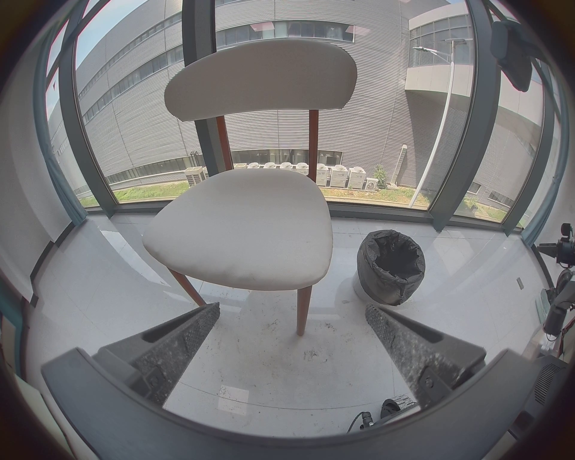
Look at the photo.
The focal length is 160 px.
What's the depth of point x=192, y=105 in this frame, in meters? 0.284
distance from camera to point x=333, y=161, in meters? 0.801
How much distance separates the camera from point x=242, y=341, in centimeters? 47.1
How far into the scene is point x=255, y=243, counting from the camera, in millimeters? 254
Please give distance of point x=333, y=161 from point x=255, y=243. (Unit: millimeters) 746
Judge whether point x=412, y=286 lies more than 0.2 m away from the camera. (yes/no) yes
